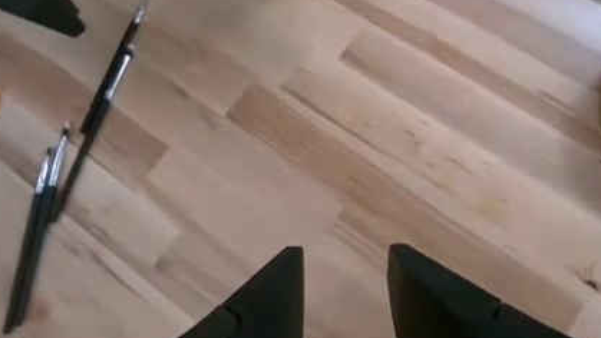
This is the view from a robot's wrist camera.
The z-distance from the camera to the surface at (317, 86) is 14.5 in.
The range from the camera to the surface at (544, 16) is 14.7 in.
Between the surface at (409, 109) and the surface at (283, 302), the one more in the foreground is the surface at (283, 302).
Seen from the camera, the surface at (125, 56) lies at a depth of 15.3 in.
